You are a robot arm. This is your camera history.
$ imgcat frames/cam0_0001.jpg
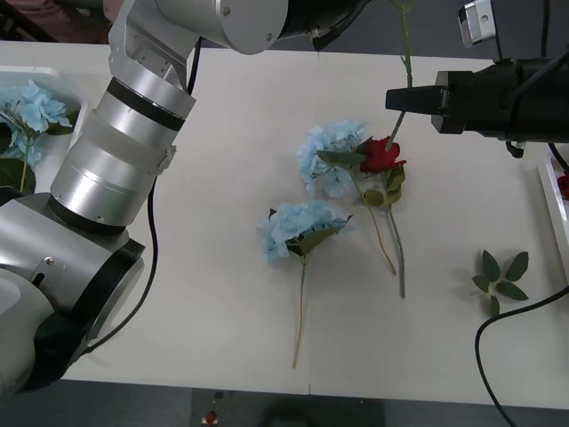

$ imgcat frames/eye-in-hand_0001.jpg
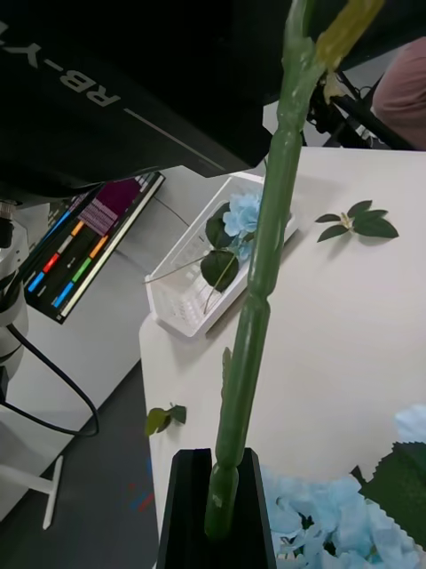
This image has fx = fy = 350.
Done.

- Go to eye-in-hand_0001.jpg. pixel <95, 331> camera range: 2.6 m
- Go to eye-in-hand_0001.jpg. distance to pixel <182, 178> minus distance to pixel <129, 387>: -0.4 m
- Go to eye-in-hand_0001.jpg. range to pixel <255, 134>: 0.1 m
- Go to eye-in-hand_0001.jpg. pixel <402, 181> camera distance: 0.6 m
